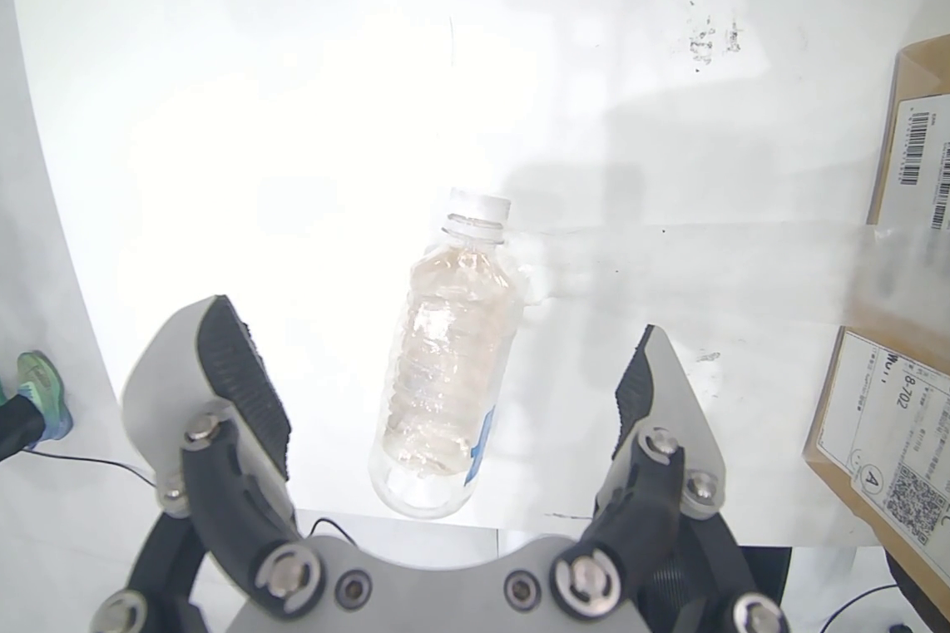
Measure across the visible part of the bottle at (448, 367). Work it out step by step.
Actual span ≈ 18.3 cm
Opposite edges: (415, 516), (487, 196)
Apparent span = √((487 - 415)² + (516 - 196)²) = 328 px
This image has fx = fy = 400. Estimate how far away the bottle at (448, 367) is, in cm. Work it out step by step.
Depth = focal length × actual span / apparent span = 400 × 18.3 / 328 = 22.3 cm
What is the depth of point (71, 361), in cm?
108.4
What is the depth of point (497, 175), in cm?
21.9
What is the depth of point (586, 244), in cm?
22.3
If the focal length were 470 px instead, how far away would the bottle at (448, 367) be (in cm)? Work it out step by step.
Depth = focal length × actual span / apparent span = 470 × 18.3 / 328 = 26.2 cm
